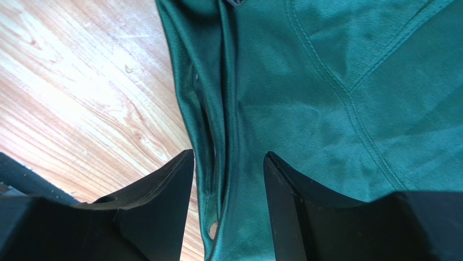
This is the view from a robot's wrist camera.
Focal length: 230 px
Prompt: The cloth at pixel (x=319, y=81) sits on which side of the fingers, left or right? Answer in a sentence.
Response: To reach the cloth, the hand has to go right.

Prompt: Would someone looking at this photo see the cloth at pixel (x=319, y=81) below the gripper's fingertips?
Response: No.

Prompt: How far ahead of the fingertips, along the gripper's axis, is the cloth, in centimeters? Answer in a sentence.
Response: Counting only the direction the gripper points, the cloth is ahead of the jaw tips by 5.4 centimetres.

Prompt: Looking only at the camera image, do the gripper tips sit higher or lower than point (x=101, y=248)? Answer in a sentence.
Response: In the camera image, the gripper tips appear higher than point (x=101, y=248).

